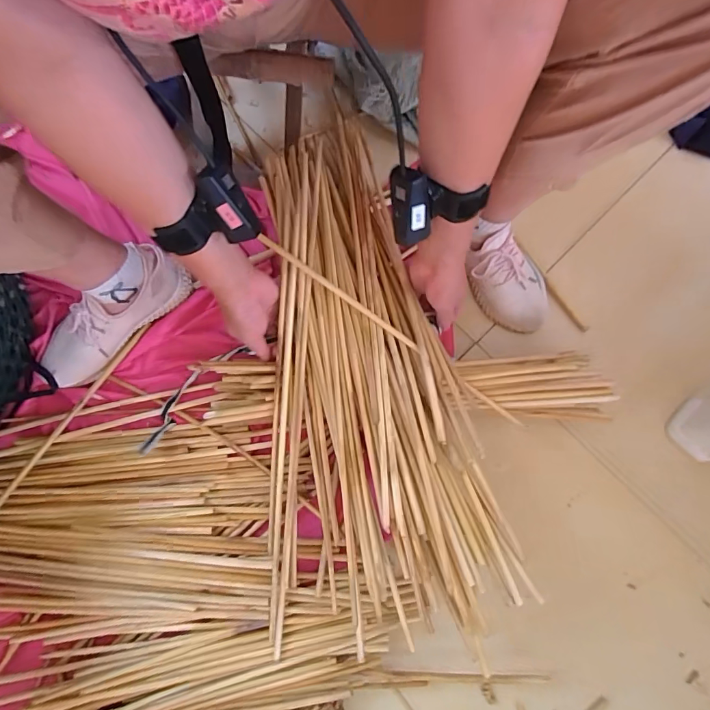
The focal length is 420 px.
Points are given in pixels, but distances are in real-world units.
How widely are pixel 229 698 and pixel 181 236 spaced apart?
53.5 cm

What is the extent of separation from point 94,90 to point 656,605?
0.812 metres

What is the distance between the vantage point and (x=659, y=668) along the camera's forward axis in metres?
0.544

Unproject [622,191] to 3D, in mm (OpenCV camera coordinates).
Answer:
(416, -254, 658)

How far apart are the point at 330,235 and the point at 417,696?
0.601 m

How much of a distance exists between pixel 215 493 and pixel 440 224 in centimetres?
43.0

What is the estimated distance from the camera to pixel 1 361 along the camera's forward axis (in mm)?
534

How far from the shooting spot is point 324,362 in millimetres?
518

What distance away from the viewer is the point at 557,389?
0.554 meters

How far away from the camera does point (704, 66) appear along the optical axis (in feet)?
0.890

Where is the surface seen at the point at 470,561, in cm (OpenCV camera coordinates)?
(12.2, 21.8, 44.6)

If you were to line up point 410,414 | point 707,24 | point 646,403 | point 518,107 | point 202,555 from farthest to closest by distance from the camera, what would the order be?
point 646,403 > point 202,555 > point 410,414 > point 518,107 > point 707,24

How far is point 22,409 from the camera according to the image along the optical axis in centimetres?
58.3

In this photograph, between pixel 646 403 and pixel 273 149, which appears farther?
pixel 273 149

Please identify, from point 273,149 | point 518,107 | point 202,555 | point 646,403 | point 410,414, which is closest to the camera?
point 518,107

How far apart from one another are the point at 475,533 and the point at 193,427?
15.11 inches

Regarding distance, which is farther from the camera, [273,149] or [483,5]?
[273,149]

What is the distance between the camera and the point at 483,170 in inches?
14.55

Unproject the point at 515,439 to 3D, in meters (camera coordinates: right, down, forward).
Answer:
(0.238, 0.125, 0.629)

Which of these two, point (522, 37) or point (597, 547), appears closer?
point (522, 37)

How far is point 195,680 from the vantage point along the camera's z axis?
0.515 m

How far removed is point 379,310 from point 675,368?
0.457 m

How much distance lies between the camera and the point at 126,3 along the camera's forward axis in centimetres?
21.4
